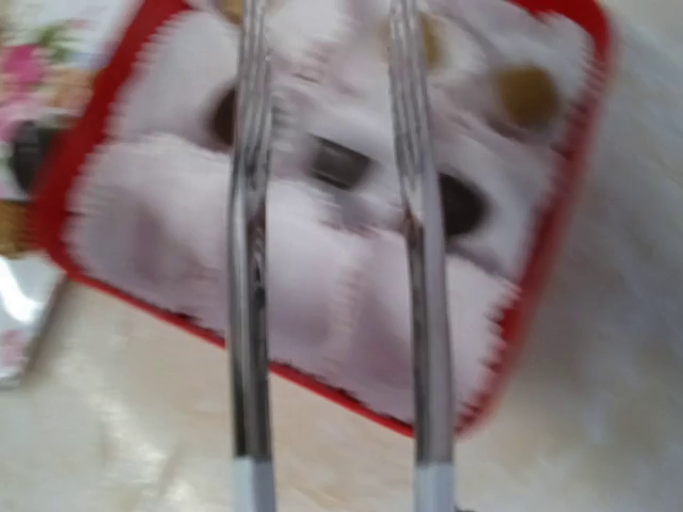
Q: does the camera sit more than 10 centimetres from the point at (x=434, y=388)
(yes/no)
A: No
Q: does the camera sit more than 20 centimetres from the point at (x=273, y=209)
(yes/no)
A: Yes
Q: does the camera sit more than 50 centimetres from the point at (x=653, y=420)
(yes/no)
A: No
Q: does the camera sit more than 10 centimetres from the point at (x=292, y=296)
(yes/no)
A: Yes
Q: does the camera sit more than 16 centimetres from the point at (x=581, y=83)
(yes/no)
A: Yes
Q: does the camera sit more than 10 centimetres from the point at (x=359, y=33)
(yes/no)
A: Yes
